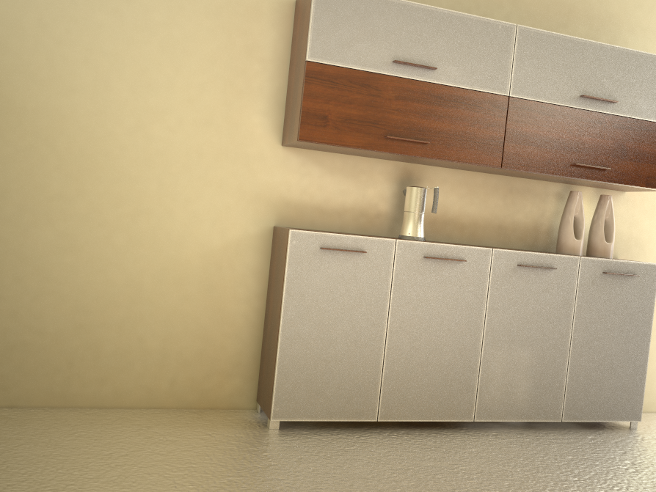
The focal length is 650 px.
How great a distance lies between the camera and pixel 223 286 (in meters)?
3.49

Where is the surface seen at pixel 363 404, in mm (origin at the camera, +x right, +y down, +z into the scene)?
(186, 828, 3414)

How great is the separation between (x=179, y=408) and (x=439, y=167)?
2.00 m

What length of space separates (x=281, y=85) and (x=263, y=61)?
0.50ft

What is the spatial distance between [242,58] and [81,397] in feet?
6.37

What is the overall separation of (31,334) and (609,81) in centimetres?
342

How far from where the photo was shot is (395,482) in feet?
9.14

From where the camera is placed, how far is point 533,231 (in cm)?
406

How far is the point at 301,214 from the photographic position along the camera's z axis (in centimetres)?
359

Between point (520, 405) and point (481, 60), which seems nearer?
point (481, 60)

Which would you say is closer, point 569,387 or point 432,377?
point 432,377

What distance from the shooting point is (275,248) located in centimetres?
346

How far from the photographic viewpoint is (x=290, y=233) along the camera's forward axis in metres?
3.23

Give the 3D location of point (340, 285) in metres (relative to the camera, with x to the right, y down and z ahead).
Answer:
(0.06, 0.20, 3.33)

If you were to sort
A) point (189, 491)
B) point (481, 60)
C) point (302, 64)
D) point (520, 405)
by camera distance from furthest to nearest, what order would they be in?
point (520, 405) → point (481, 60) → point (302, 64) → point (189, 491)

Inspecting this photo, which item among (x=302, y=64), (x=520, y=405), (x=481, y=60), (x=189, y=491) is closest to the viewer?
(x=189, y=491)

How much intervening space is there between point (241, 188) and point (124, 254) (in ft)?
2.28

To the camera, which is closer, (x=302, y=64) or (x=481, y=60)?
(x=302, y=64)

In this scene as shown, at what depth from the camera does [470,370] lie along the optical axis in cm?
360

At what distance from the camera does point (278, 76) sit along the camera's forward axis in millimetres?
3497

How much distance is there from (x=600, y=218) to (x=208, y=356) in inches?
96.9

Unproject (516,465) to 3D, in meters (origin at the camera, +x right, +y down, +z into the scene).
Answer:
(0.90, 1.05, 3.14)

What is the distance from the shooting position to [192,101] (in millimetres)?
3367
